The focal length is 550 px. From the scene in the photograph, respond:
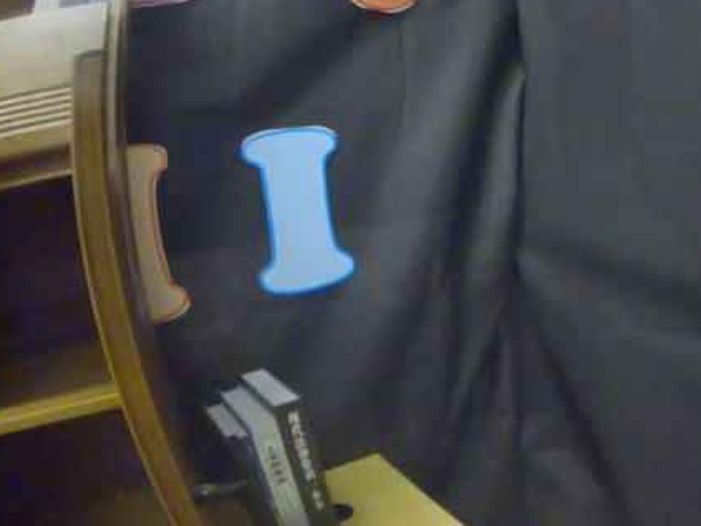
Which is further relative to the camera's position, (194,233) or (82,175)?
(194,233)

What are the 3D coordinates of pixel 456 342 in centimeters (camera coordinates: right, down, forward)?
(21.0, 18.0, 102.7)

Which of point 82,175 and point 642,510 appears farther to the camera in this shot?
point 642,510

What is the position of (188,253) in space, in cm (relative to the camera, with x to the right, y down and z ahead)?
(-26.7, -2.3, 83.8)

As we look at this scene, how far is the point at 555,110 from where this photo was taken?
35.98 inches

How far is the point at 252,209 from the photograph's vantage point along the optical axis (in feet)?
2.873

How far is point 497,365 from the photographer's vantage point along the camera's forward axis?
3.552ft

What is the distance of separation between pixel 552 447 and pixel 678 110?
84.2 centimetres

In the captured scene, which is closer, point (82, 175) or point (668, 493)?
point (82, 175)

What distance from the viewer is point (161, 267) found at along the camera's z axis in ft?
2.672

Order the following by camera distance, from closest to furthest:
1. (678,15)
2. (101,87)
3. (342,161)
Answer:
(101,87)
(678,15)
(342,161)

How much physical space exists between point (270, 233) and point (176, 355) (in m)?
0.276

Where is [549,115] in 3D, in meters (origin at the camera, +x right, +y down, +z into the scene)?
(0.363, -0.332, 0.933)

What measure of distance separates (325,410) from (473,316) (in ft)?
1.187

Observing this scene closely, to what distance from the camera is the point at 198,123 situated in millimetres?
829

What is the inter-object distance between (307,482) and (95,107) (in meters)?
0.604

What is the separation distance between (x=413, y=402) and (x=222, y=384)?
1.244ft

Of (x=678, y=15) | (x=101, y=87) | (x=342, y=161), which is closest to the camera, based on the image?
(x=101, y=87)

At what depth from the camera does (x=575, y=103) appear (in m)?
0.868

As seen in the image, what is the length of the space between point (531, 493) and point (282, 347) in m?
0.728

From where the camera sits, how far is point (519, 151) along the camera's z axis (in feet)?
3.348

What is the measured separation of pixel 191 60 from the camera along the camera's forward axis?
0.813m

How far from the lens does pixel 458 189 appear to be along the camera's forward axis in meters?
0.987
